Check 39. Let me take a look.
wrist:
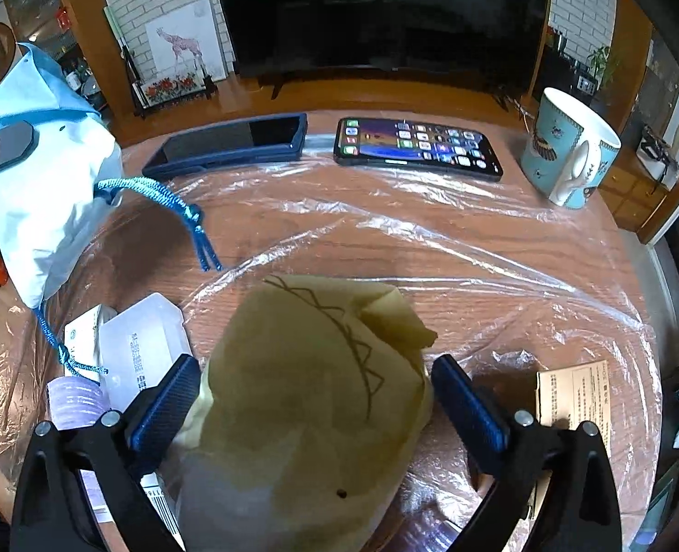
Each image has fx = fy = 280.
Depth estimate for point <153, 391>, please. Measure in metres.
approximately 0.070 m
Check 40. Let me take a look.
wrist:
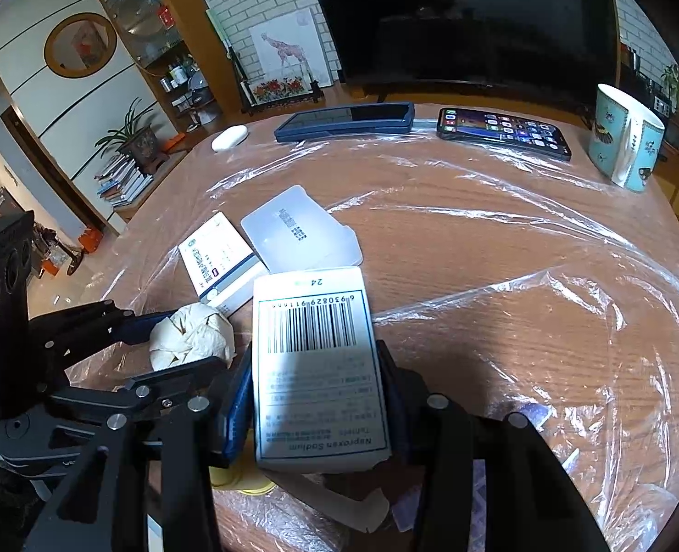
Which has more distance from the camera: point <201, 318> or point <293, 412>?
point <201, 318>
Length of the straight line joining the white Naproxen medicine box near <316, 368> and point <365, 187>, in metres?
approximately 0.167 m
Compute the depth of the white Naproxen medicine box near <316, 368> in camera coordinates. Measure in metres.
approximately 0.092 m
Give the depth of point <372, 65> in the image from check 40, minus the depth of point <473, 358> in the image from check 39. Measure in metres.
0.779 m
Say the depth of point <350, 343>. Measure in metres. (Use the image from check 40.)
approximately 0.097 m
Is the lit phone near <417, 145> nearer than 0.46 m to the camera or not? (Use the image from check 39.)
yep
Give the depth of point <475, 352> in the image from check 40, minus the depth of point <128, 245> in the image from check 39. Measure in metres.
-0.056 m
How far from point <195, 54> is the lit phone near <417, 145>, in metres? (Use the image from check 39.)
approximately 1.471 m
